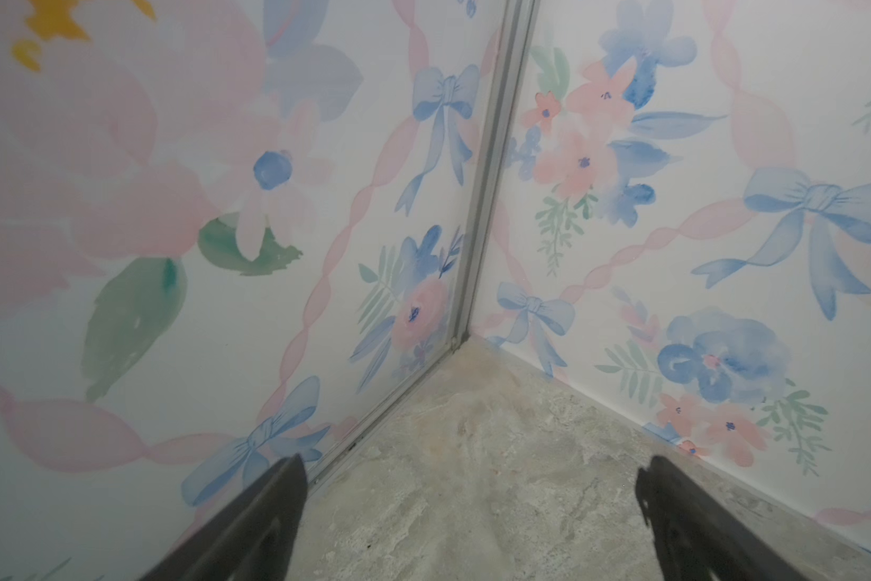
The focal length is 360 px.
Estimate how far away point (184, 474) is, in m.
0.30
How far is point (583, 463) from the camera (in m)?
0.49
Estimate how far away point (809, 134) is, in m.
0.40
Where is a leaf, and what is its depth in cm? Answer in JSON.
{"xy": [140, 299], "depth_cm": 22.0}
